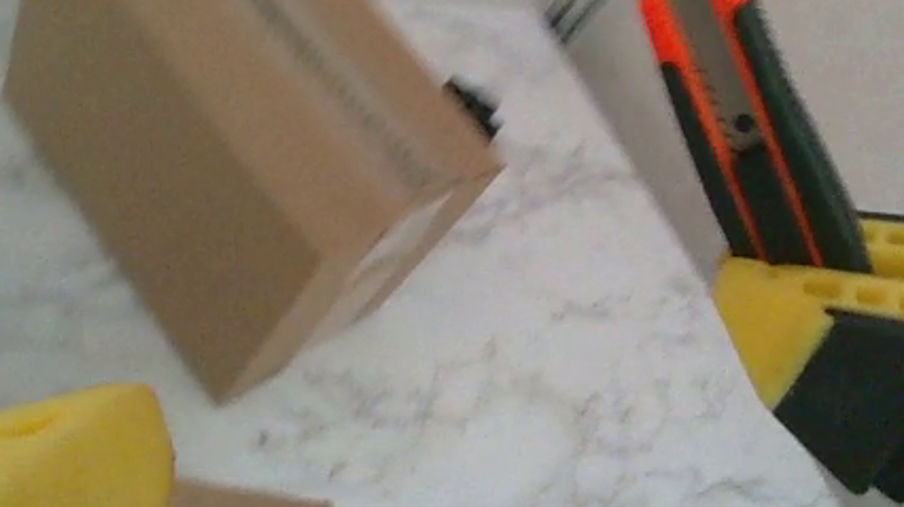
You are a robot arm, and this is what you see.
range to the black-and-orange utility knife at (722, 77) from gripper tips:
144 mm
